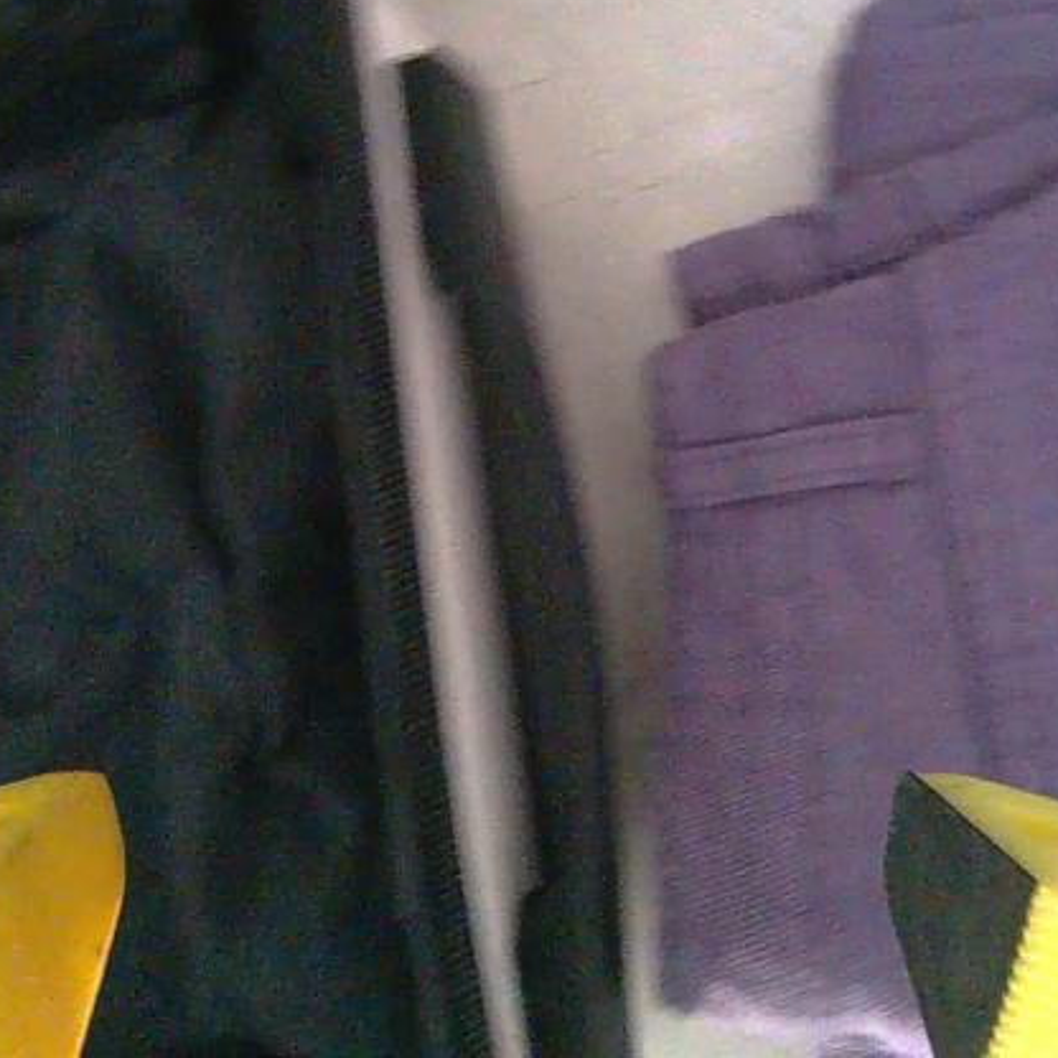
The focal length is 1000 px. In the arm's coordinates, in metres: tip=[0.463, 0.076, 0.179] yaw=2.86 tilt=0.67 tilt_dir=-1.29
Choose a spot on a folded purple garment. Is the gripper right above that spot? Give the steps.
Folded purple garment: at (1010, 525)
Where the gripper would land: (730, 674)
Offset right in the picture: about 0.052 m
Offset up in the picture: about 0.029 m
Picture right, in the arm's axes = (cos(yaw), sin(yaw)) = (cos(2.86), sin(2.86)) = (-0.961, 0.278)
Picture up, in the arm's axes = (-sin(yaw), cos(yaw)) = (-0.278, -0.961)
Move = offset right * picture right + offset up * picture up = 0.052 * (-0.961, 0.278) + 0.029 * (-0.278, -0.961) = (-0.058, -0.013) m
Target = tip + move = (0.463, 0.076) + (-0.058, -0.013) = (0.405, 0.063) m
Distance to move = sqrt((-0.058)^2 + (-0.013)^2) = 0.059 m
Lined up (within 0.02 m)? 0.059 >= 0.02, so no
